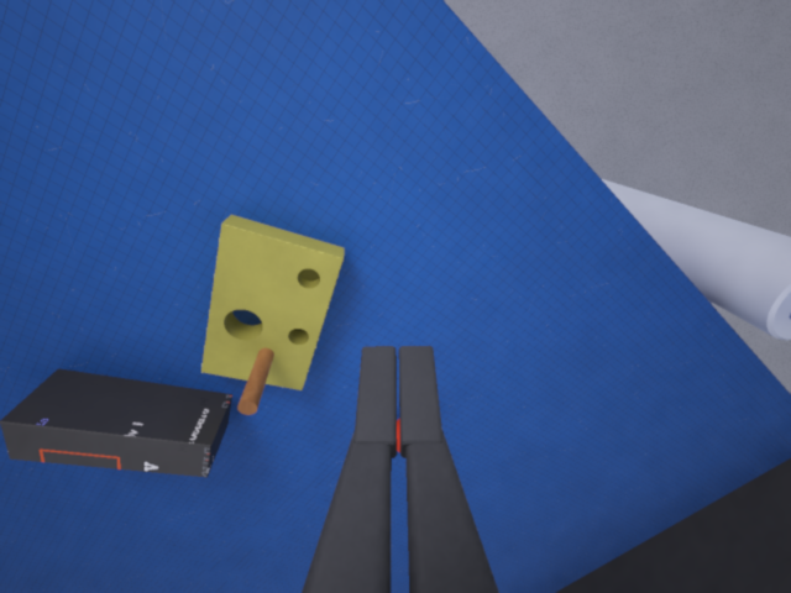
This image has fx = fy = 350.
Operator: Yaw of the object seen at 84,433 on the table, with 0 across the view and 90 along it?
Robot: about 18 deg
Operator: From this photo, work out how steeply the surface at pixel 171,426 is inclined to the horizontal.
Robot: about 90 deg
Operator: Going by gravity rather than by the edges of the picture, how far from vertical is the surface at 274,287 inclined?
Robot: about 90 deg
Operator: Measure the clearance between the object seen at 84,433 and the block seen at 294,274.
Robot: about 4.0 centimetres
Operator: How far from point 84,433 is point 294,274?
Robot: about 19.6 centimetres
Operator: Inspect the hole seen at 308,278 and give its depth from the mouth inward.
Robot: about 1.3 centimetres
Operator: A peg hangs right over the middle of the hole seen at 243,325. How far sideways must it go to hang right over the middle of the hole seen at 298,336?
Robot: about 4.2 centimetres
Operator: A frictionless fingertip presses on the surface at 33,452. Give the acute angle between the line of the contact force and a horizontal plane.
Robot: about 90 deg
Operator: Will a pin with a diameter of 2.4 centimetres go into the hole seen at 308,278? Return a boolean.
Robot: false
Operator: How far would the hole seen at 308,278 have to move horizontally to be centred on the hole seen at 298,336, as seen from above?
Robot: about 5.3 centimetres
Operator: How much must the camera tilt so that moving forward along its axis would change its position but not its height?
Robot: about 60 deg
